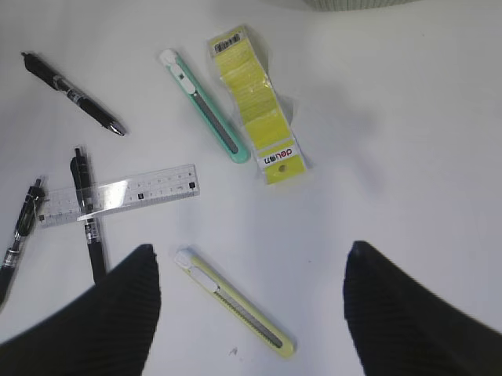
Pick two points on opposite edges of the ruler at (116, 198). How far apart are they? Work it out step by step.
True size ≈ 3.0 cm
Opposite edges: (113, 181), (119, 211)
Size in pixels = √((119 - 113)² + (211 - 181)²) = 31 px
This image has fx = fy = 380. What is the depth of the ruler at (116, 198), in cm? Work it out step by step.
Depth = focal length × true size / size in pixels = 380 × 3.0 / 31 = 36.8 cm
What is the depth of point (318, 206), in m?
0.33
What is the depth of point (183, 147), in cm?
36.1
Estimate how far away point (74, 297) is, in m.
0.38
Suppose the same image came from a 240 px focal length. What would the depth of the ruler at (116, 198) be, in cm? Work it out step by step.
Depth = focal length × true size / size in pixels = 240 × 3.0 / 31 = 23.2 cm
